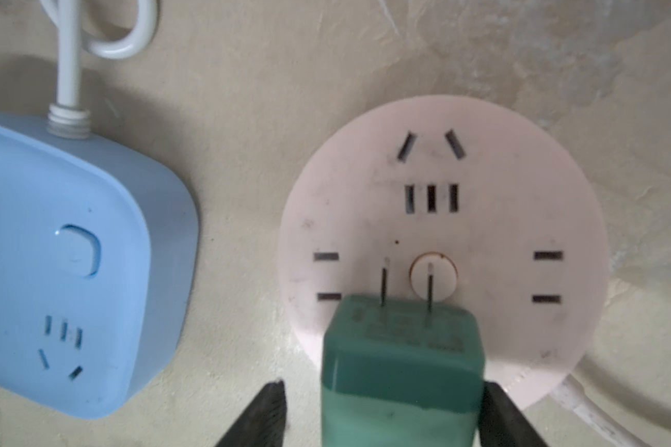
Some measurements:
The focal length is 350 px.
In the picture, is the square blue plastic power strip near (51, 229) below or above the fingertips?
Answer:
Above.
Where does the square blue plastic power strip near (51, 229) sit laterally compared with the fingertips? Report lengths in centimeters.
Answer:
11.4 cm to the left.
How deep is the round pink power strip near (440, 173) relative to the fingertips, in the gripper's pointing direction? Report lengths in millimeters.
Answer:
Around 32 mm.
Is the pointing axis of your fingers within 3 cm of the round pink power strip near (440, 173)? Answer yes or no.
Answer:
No.
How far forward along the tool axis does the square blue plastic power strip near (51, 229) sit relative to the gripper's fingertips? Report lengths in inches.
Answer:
Around 1.6 in.
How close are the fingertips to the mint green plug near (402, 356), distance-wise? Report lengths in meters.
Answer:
Around 0.020 m.
